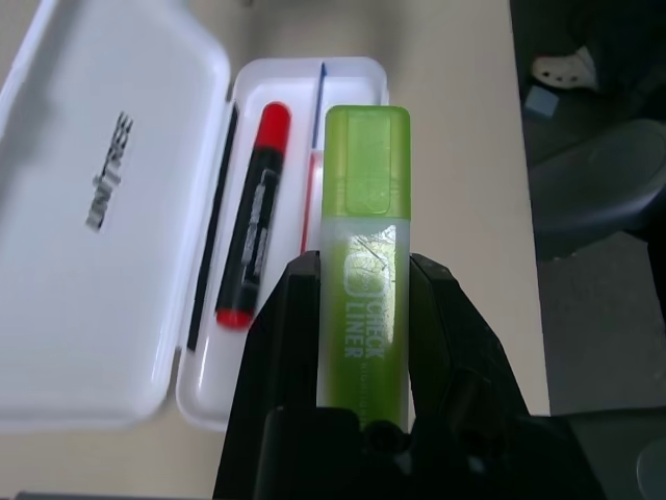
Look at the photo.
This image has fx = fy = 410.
- To set a cup at the far left of the pair in the image, next to which object should it go, the lid seen at x=366, y=151 or the marker seen at x=241, y=280?
- the marker
- If y counts upward from the bottom of the image, does min(y of the marker seen at x=241, y=280, y of the lid seen at x=366, y=151) equal the y of the marker seen at x=241, y=280?
- yes
- Suppose a depth sensor's output is colored so far things are bright and near things are dark. Which of the lid seen at x=366, y=151 or the marker seen at x=241, y=280 shows up brighter?
- the marker
- Suppose I rotate this shot 90° clockwise to make it portrait. Will the marker seen at x=241, y=280 sit lower or higher in the frame than the lid seen at x=366, y=151?
- higher
